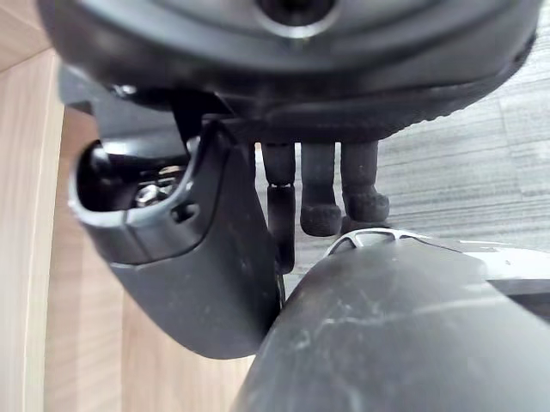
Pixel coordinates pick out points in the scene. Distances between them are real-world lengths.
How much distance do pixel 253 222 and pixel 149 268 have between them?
26 millimetres

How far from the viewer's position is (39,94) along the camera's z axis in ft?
0.990

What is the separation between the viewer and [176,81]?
4.6cm

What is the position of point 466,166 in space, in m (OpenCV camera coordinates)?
(0.390, -0.093, 0.545)

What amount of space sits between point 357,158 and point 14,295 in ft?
1.246

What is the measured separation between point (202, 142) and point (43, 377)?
14.37 inches

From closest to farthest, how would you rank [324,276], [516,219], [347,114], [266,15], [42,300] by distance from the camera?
[266,15] → [347,114] → [324,276] → [42,300] → [516,219]

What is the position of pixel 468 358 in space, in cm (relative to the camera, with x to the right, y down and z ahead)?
(3.3, 2.6, 4.6)

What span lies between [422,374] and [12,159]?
0.449 meters

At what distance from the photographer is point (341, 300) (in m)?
0.065

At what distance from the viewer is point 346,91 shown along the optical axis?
0.160 ft

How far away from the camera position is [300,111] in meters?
0.056

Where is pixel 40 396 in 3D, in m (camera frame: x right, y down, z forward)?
(-0.250, 0.193, 0.259)

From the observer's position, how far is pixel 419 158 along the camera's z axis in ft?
1.894

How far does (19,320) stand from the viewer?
270mm

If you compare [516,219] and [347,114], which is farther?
[516,219]

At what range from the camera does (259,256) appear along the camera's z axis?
7.0 centimetres

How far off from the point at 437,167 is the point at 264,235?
608mm

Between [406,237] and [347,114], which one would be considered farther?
[406,237]

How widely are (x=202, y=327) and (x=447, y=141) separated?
0.648m

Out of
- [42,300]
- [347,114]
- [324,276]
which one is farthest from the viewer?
[42,300]

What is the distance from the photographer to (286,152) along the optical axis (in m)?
0.129

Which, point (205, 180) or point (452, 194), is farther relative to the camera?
point (452, 194)
